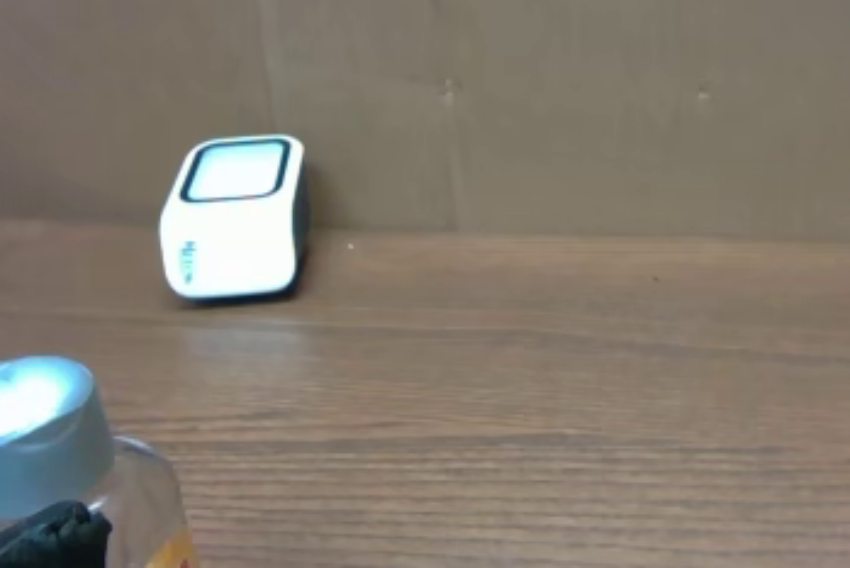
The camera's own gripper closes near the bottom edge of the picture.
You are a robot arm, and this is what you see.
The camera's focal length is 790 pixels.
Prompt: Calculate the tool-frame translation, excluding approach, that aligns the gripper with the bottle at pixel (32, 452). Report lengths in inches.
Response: Left by 4.1 in / down by 1.4 in

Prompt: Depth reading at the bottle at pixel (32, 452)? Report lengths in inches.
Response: ~6.5 in

